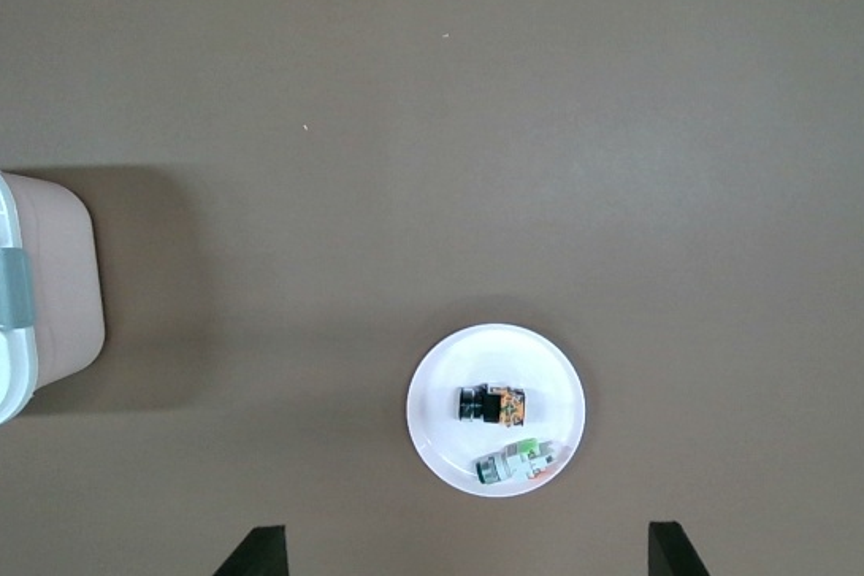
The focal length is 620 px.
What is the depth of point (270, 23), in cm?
60.4
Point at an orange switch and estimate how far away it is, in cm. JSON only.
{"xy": [492, 402], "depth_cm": 62.4}
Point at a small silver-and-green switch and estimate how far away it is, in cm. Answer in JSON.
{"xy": [512, 467], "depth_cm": 63.2}
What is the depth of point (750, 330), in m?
0.635
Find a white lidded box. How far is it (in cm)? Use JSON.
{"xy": [45, 294], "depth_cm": 53.4}
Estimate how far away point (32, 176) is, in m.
0.627
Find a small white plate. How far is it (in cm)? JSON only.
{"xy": [433, 437], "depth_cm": 65.2}
